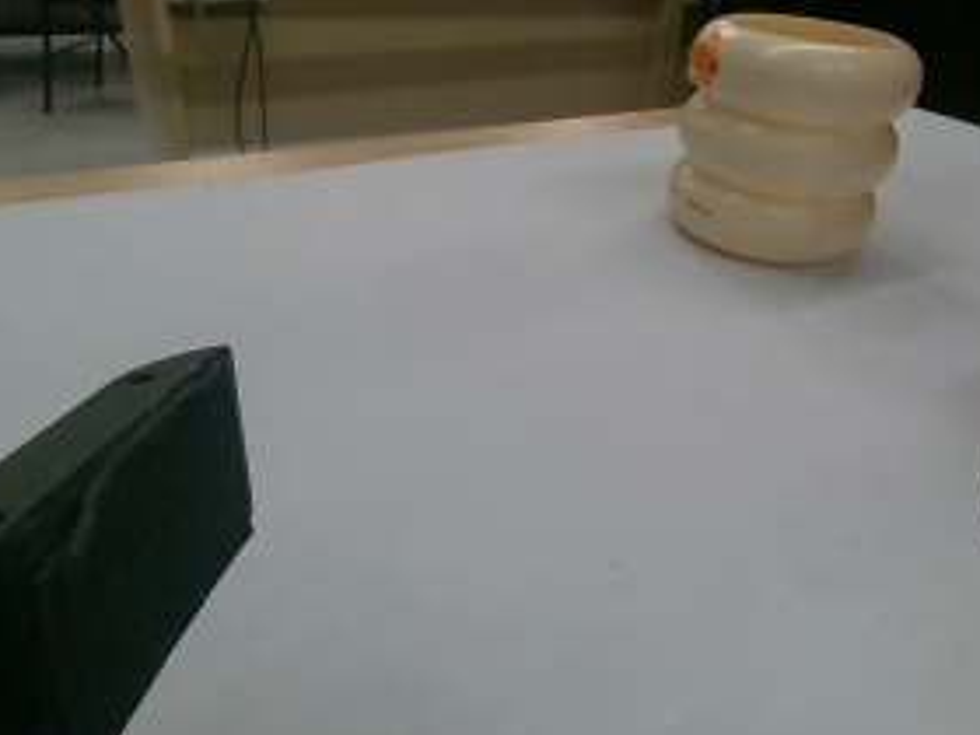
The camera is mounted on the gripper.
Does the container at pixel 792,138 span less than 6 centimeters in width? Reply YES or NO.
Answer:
NO
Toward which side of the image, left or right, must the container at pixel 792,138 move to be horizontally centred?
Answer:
left
